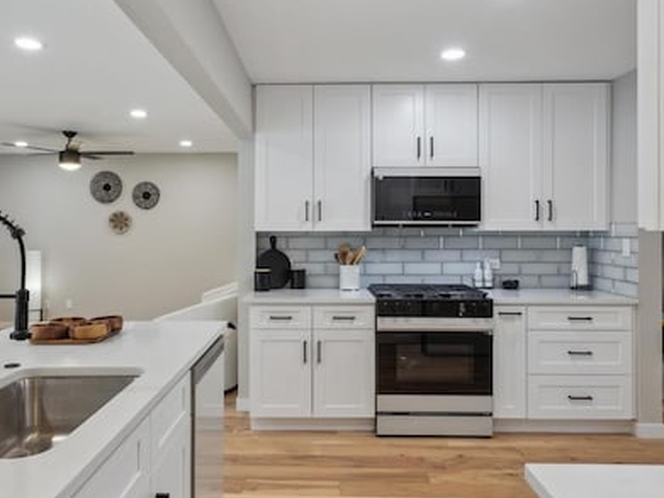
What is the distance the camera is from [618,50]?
11.1 ft

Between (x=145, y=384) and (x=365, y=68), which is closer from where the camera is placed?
(x=145, y=384)

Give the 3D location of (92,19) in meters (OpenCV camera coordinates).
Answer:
(-1.18, -1.13, 2.69)

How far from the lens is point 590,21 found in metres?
2.92

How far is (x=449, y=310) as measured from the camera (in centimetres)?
370

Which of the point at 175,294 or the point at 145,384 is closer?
the point at 145,384

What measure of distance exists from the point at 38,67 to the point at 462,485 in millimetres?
3507

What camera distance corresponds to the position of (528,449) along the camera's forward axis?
11.8ft

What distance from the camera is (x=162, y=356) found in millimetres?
1908

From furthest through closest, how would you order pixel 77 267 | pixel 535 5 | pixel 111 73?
pixel 77 267
pixel 111 73
pixel 535 5

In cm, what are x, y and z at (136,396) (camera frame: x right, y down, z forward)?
(-51, 38, 145)

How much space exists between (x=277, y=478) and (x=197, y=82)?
2.11 metres

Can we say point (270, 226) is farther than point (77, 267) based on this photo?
No

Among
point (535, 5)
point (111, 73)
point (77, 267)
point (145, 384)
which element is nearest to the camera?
point (145, 384)

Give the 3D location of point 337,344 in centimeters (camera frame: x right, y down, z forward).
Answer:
(3, 63, 378)

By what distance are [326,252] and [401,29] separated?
1.84m

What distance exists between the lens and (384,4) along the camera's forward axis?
8.64 feet

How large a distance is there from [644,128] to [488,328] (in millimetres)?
2960

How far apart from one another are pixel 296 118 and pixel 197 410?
8.07ft

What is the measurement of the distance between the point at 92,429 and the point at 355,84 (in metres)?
3.28

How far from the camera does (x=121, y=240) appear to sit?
299 inches

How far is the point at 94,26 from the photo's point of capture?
110 inches

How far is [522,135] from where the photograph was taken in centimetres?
404
